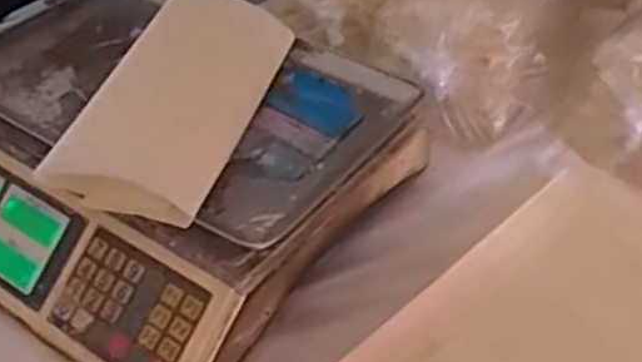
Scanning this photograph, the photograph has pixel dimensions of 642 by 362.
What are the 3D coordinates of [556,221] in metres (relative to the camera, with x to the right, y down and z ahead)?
(0.186, 0.032, 0.664)

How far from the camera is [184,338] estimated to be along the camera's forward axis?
21.38 inches

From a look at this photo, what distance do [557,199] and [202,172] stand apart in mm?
304

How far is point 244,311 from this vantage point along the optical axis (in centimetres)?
55.1

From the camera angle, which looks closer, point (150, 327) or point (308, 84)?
point (150, 327)

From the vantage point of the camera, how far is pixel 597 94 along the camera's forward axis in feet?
2.392

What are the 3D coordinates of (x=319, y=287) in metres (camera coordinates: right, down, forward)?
(-0.001, 0.082, 0.642)

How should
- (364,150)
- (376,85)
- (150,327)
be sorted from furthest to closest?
(376,85), (364,150), (150,327)

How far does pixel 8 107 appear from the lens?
24.98 inches

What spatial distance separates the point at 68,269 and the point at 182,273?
3.51 inches

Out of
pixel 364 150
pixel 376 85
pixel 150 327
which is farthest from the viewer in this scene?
pixel 376 85

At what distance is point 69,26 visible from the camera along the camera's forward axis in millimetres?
708

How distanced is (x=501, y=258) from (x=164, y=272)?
0.250 metres

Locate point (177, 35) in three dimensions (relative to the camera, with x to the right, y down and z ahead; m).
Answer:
(-0.106, -0.107, 0.614)

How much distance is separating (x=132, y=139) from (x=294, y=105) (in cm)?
15.5

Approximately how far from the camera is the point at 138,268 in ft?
1.852

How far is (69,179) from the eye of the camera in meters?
0.537

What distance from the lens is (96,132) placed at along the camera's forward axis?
0.560 meters

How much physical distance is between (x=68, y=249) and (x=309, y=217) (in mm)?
173

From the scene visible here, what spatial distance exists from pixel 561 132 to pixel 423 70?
0.143 m

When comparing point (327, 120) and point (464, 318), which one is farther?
point (327, 120)

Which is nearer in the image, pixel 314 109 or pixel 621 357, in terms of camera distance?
pixel 621 357

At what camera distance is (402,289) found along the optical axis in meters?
0.637
